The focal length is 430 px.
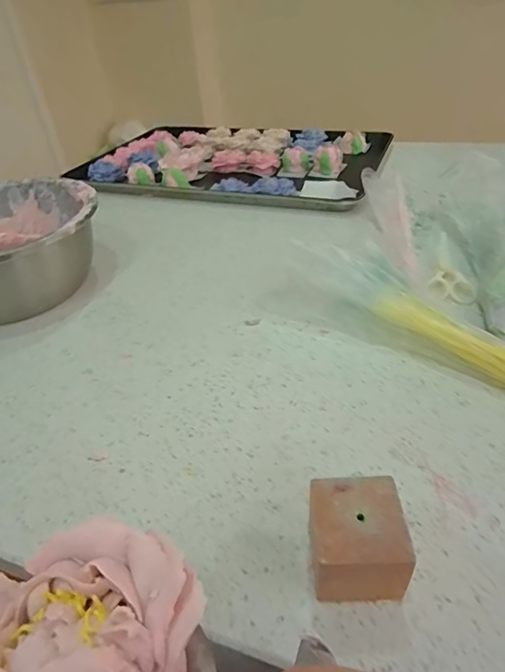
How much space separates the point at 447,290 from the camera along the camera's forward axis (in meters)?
0.48

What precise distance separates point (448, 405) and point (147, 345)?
0.974ft

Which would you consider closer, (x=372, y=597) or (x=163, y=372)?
(x=372, y=597)

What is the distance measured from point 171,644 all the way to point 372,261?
40.5cm

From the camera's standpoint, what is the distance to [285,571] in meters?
0.27

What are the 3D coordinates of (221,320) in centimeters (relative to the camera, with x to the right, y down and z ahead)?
(-3.4, -1.8, 48.0)

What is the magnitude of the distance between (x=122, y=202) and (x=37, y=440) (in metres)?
0.54

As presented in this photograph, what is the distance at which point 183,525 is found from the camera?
0.29m

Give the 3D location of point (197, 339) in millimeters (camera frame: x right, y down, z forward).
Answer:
(-58, 4, 454)

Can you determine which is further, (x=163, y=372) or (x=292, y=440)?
(x=163, y=372)

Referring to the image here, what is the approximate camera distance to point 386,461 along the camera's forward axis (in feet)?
1.06

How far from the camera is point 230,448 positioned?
13.49 inches

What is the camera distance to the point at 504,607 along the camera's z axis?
0.800ft

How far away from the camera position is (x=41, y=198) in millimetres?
605

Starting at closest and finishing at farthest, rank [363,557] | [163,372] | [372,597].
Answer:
1. [363,557]
2. [372,597]
3. [163,372]

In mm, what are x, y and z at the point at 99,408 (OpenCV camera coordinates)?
(-138, 66, 386)

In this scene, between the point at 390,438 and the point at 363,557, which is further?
the point at 390,438

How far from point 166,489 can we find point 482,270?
1.409ft

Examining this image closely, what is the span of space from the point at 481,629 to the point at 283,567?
11.3cm

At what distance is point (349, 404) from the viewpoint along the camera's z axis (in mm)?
369

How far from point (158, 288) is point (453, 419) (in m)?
0.37

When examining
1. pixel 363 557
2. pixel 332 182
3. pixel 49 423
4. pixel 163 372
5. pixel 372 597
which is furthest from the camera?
pixel 332 182

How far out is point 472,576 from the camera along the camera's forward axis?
25.8 cm
